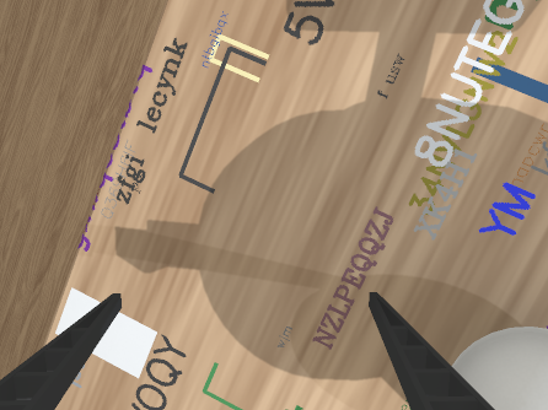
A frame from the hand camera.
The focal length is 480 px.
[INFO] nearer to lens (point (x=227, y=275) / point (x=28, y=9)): Point (x=227, y=275).
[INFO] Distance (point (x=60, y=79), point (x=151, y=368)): 43.8 in.
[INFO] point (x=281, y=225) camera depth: 7.2 in.
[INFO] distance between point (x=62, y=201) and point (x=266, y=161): 45.0 in.
